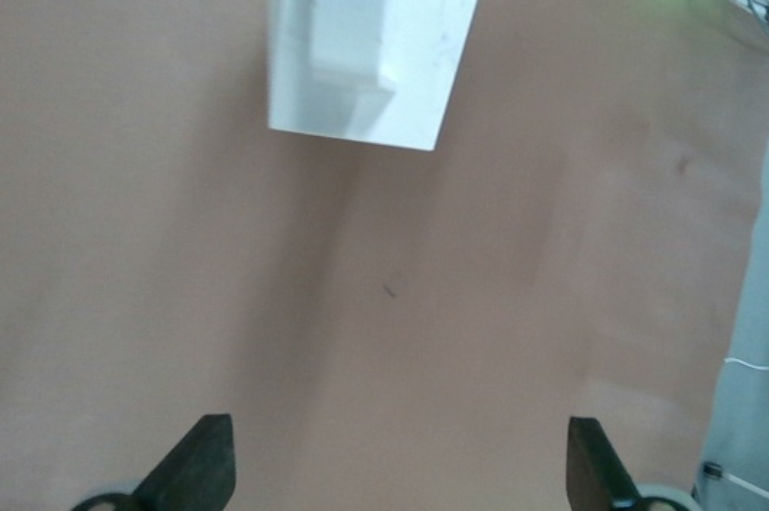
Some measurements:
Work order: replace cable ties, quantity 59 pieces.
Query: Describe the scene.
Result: The view shows a plain brownish-beige surface with soft shadows across it. A white, angular object sticks in from the top, and two dark gripper fingers appear at the bottom. Along the right edge is a pale blue-grey area with thin white cords or cables.
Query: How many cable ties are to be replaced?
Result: The work order lists 59 pieces.
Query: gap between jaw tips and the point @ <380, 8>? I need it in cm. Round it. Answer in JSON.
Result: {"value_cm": 19}
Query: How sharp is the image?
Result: Somewhat soft and blurry
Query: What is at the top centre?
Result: A white, angular box-like object
